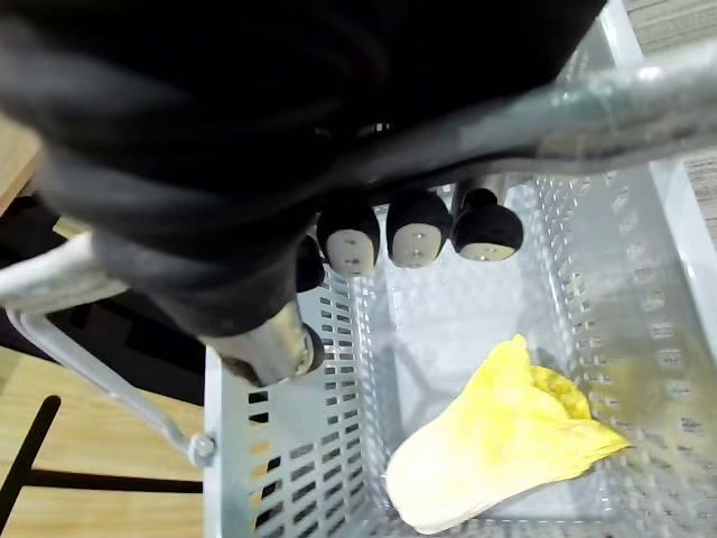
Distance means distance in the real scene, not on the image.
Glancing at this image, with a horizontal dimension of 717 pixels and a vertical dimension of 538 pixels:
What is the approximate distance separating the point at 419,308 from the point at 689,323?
24.2 cm

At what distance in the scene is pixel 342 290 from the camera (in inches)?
13.70

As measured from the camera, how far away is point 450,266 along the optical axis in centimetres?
34.7

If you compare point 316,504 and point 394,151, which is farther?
point 316,504

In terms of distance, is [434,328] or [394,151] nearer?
[394,151]

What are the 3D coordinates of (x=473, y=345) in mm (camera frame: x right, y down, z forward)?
(126, 64, 344)

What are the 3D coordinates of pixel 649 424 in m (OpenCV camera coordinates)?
(0.147, 0.069, 0.165)

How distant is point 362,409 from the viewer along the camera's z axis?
1.089 feet

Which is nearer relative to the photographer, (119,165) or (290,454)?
(119,165)

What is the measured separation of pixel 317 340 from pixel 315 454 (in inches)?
6.61

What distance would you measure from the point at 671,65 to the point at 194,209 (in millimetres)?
79

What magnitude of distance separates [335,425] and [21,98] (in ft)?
0.966

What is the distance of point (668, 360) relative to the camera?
0.142 m

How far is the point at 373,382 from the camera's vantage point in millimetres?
357

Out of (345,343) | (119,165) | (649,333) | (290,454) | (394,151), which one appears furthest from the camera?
(345,343)

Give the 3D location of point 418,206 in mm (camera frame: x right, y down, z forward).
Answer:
(18, -20, 89)

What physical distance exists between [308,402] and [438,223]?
21.6cm

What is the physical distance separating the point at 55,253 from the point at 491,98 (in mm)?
105

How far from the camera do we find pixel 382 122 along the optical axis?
0.222 feet

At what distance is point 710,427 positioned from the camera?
122 millimetres

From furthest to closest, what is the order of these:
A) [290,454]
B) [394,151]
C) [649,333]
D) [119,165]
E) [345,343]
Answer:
[345,343]
[290,454]
[649,333]
[394,151]
[119,165]

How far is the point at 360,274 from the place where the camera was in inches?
4.43

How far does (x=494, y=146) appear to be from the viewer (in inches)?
2.60
